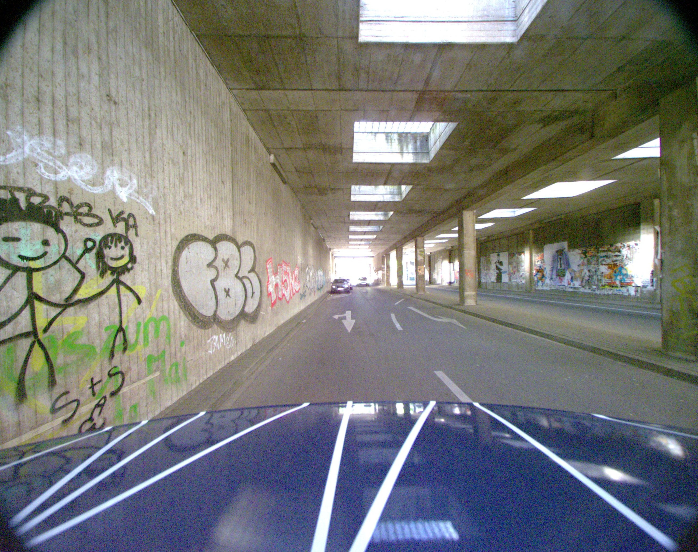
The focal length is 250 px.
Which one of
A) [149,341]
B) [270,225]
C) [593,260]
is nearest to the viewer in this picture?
[149,341]

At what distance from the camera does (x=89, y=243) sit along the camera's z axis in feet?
6.65

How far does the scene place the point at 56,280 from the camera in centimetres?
180

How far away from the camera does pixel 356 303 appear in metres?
14.6

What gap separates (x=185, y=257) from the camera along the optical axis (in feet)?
10.6

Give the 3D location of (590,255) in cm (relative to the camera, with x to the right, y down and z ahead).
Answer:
(1321, -128, 1349)

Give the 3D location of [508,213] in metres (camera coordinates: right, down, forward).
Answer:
(9.60, -3.93, 14.85)

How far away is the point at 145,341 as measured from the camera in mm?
2583

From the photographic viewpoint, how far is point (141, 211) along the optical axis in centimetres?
256

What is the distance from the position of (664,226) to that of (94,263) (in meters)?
7.25

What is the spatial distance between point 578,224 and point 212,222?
60.9ft

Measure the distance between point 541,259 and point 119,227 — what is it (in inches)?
836

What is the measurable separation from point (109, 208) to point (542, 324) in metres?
9.39

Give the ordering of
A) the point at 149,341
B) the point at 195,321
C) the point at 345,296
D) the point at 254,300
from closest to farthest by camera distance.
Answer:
1. the point at 149,341
2. the point at 195,321
3. the point at 254,300
4. the point at 345,296

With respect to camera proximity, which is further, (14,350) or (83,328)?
(83,328)

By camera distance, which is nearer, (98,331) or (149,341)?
(98,331)

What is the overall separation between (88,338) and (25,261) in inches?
28.0

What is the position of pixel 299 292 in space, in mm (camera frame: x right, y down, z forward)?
(-2223, 588, 10673)

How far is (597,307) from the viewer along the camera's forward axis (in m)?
11.3

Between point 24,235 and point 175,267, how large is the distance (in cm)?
143

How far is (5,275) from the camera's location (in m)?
1.54

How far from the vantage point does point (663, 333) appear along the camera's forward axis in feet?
12.7
